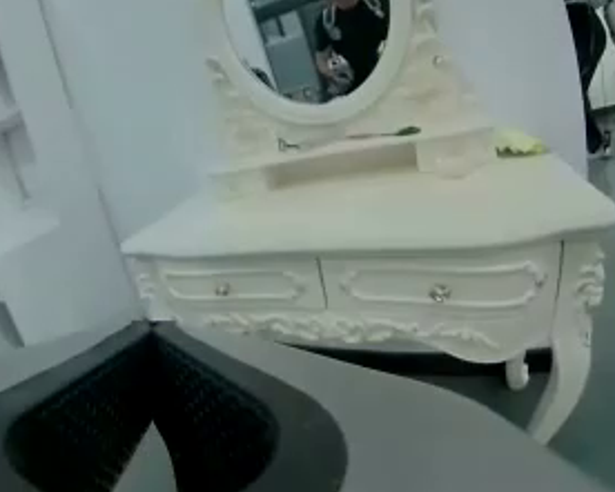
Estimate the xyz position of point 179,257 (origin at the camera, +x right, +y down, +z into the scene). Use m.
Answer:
(-0.264, 0.032, 0.691)

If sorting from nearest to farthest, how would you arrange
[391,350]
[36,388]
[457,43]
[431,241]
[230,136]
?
[36,388]
[431,241]
[457,43]
[230,136]
[391,350]

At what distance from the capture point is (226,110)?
88.8 cm

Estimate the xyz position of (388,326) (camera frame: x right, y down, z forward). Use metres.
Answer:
(0.148, 0.144, 0.659)

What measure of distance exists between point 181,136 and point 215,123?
0.132 m

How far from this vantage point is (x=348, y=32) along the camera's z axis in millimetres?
749

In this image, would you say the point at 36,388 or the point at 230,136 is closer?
the point at 36,388

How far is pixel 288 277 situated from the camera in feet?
2.181

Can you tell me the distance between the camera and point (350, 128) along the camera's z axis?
844 millimetres

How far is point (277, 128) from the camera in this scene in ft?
2.894

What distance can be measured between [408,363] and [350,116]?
0.820m

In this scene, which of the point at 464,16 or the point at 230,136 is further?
the point at 230,136

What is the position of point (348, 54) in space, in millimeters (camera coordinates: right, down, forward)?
(128, -452, 773)

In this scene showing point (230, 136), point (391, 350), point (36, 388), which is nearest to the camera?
point (36, 388)

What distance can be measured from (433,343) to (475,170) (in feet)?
1.149

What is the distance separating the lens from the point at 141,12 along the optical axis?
767mm

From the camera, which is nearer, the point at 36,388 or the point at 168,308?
the point at 36,388

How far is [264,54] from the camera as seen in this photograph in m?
0.809

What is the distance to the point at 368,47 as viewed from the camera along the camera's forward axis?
75.5 cm

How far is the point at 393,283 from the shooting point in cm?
61.2

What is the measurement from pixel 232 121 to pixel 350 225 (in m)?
0.487

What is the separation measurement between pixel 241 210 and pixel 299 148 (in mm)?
231

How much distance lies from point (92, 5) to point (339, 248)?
1098 mm
